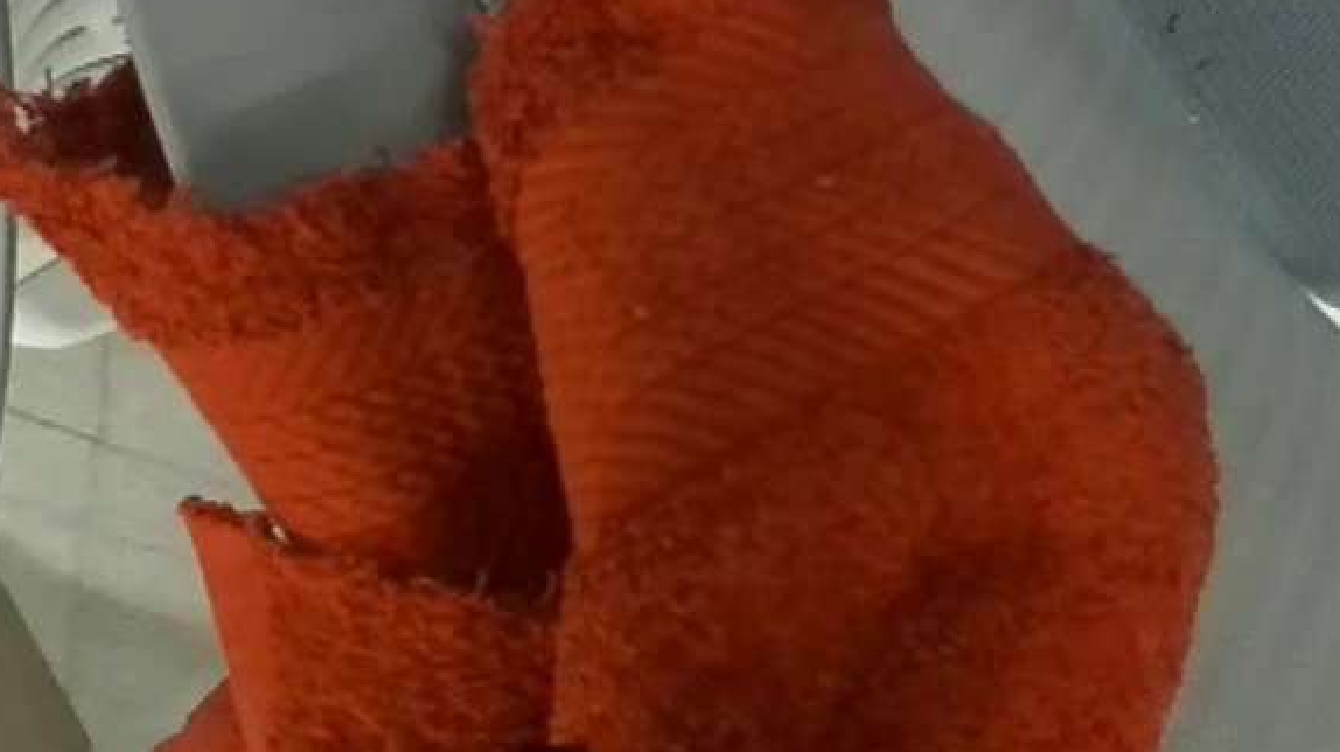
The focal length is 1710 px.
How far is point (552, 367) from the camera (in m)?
0.23
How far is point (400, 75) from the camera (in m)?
0.23
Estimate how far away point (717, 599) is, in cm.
21.9
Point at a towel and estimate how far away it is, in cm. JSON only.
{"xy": [869, 608], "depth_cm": 23.2}
